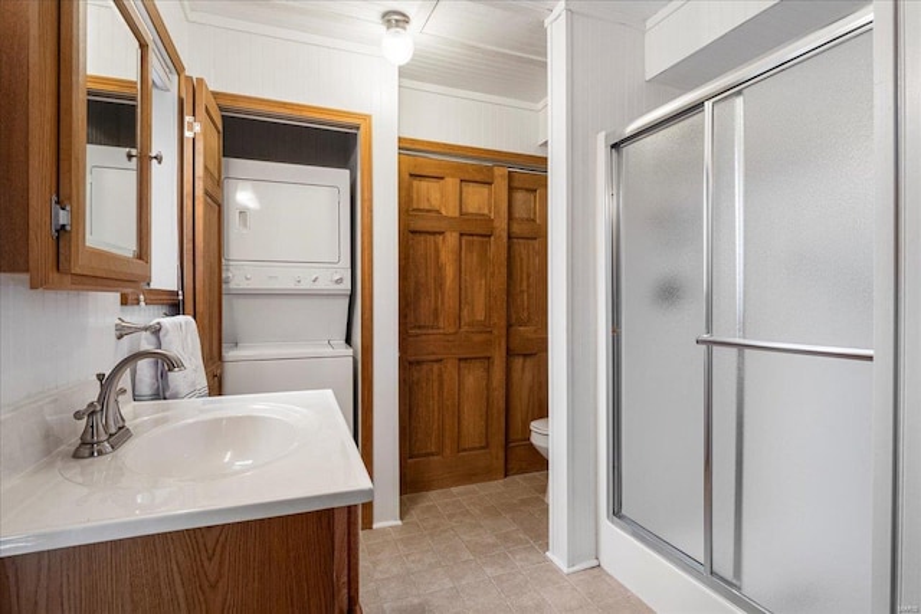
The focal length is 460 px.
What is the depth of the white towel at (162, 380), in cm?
144.1
